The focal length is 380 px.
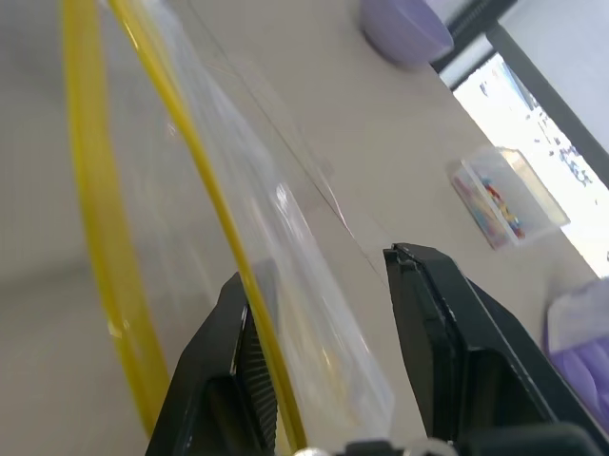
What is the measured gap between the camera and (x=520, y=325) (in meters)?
0.06

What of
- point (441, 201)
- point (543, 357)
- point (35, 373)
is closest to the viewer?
point (543, 357)

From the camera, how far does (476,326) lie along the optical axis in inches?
2.45

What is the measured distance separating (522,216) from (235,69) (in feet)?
1.01

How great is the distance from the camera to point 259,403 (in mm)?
70

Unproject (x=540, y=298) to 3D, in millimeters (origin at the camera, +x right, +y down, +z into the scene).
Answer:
(235, 69, 367)

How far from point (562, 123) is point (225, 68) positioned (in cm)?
66.3

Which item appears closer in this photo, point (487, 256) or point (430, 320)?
point (430, 320)

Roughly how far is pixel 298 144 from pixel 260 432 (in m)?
0.20

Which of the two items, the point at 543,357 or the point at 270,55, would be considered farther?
the point at 270,55

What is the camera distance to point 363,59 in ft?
1.28

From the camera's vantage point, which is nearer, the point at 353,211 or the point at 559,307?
the point at 353,211

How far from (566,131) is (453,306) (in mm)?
757

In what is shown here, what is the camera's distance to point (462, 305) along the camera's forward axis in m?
0.07

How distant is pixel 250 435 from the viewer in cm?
6.8

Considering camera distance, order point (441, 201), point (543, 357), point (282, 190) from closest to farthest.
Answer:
point (543, 357)
point (282, 190)
point (441, 201)

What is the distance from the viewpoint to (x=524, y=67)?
2.251 feet

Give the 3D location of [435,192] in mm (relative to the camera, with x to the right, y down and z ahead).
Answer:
(123, -33, 345)

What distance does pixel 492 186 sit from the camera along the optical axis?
15.28 inches

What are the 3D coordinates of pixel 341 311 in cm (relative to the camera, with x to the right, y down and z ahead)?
(2.1, 4.3, 19.5)

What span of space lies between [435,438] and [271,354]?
3.3cm

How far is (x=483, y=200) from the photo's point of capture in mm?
353

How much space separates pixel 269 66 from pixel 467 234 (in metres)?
0.22
